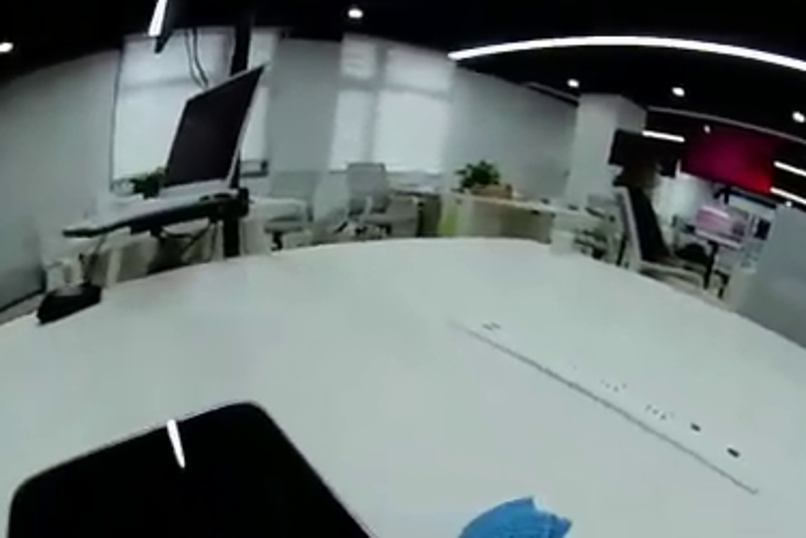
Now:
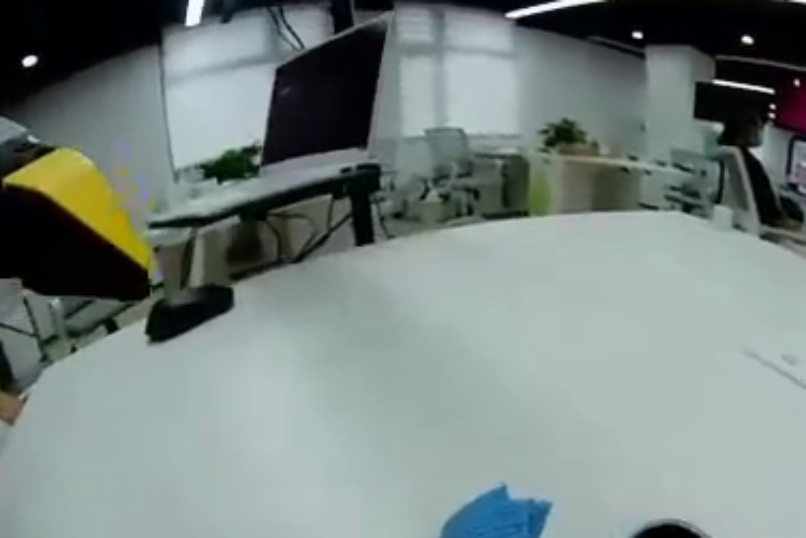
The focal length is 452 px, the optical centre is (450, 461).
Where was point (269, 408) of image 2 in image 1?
[88, 358]
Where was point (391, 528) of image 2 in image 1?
[111, 407]
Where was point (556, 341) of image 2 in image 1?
[284, 318]
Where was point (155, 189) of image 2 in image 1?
[88, 199]
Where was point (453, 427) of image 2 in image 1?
[176, 363]
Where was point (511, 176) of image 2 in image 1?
[426, 214]
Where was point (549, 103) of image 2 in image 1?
[475, 145]
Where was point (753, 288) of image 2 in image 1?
[528, 287]
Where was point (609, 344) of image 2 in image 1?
[325, 319]
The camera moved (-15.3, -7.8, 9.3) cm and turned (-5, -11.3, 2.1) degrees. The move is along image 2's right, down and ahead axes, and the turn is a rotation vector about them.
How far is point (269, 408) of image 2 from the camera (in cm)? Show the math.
Match in image 1: (88, 358)
Lens distortion: too large to triangulate
Estimated depth ~ 25.6 cm
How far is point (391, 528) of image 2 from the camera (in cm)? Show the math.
Match in image 1: (111, 407)
Lens distortion: too large to triangulate
Estimated depth ~ 18.1 cm
